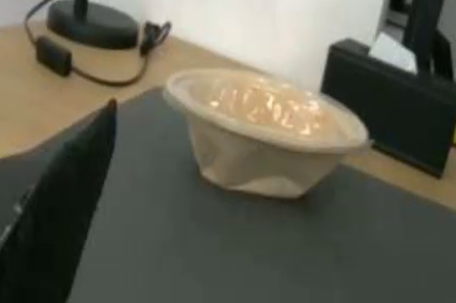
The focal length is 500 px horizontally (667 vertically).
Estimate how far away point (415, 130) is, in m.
0.711
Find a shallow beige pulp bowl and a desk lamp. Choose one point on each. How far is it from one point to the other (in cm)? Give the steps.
Shallow beige pulp bowl: at (269, 137), depth ≈ 44.8 cm
Desk lamp: at (85, 22), depth ≈ 77.8 cm
Difference in the image plane ≈ 31.3 cm
Depth difference = 77.8 - 44.8 = 33.0 cm
Total distance = sqrt(difference in the image plane^2 + depth difference^2) = sqrt(31.3^2 + 33.0^2) = 45.5 cm
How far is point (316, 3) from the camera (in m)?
0.907
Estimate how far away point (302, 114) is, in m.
0.570
